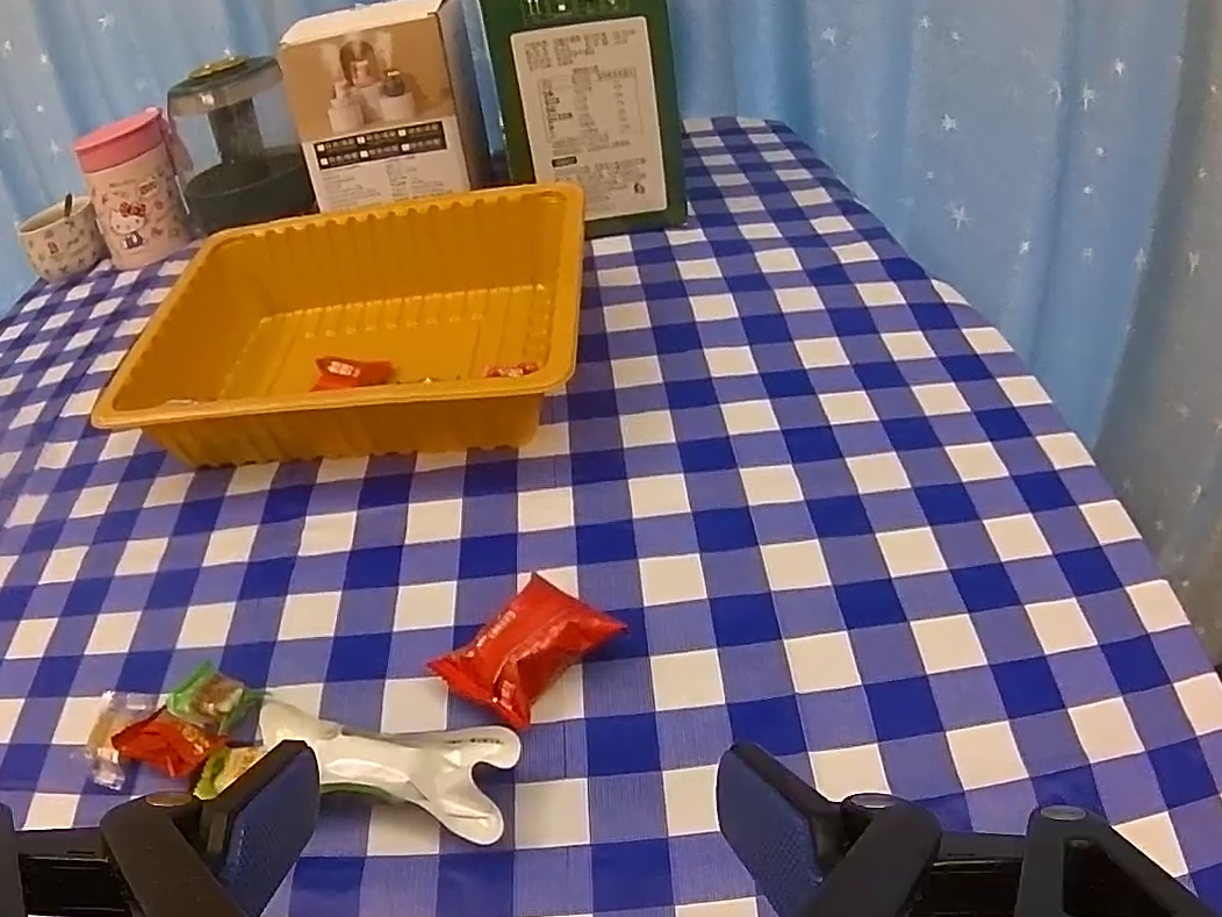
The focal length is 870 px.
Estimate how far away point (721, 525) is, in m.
0.40
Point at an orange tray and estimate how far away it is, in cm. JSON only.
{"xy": [446, 288], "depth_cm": 56.9}
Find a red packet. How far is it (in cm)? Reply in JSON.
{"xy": [543, 629], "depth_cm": 33.5}
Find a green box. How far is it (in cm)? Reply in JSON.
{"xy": [575, 20], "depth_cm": 50.0}
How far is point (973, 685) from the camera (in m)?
0.31
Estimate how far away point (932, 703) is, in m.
0.31
